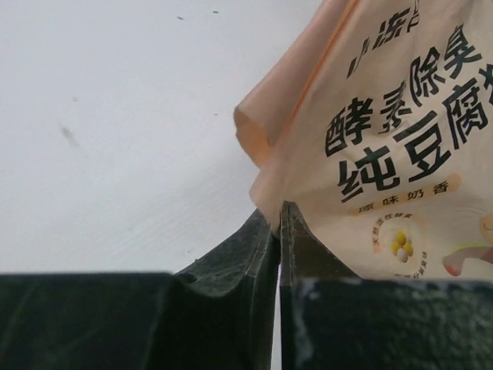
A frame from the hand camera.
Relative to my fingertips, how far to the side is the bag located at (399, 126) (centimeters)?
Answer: right: 4.9
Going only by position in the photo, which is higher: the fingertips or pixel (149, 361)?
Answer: the fingertips
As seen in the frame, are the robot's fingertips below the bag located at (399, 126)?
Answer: yes
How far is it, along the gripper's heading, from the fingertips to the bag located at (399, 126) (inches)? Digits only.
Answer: 1.3
